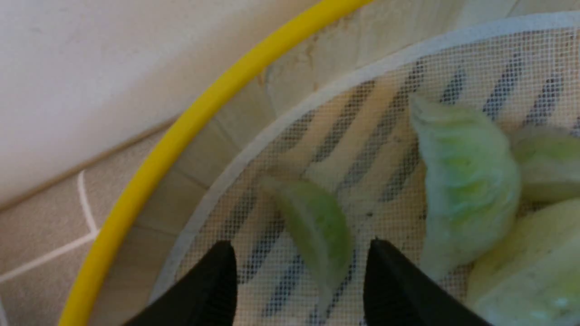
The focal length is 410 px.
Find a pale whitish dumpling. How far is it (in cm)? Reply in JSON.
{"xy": [472, 178], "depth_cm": 11.0}
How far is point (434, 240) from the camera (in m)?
0.115
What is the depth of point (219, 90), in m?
0.115
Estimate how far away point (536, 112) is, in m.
0.140
